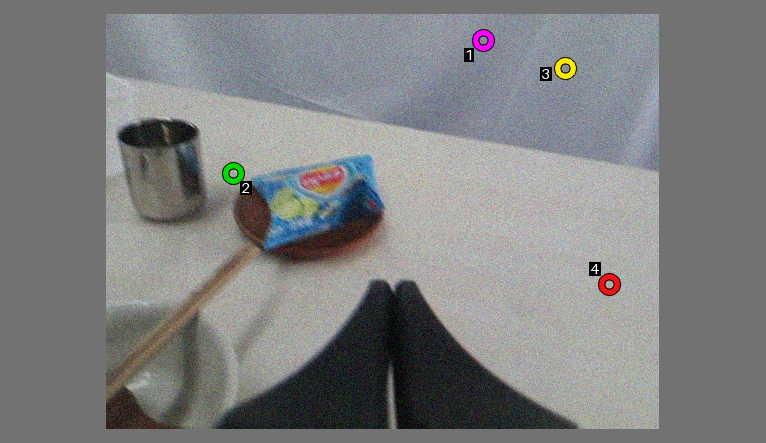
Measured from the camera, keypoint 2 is 0.505 m away.
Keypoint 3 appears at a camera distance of 0.808 m.
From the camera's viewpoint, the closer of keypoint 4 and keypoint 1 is keypoint 4.
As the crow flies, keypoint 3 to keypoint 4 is 0.527 m.
